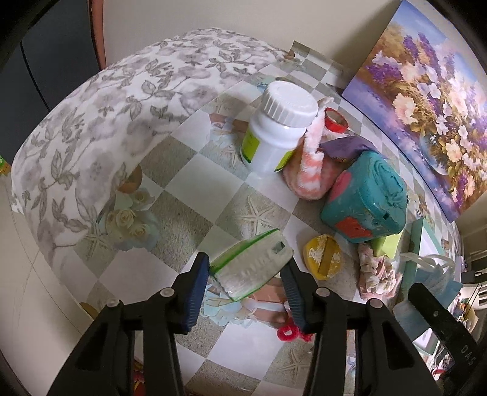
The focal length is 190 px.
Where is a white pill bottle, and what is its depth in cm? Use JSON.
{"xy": [280, 128], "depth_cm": 14.9}
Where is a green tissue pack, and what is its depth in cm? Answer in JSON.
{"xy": [250, 268], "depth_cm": 9.8}
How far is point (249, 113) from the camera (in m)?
0.26
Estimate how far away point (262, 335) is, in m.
0.16
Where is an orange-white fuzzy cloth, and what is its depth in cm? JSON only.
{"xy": [310, 164], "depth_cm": 16.5}
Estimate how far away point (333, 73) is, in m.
0.35
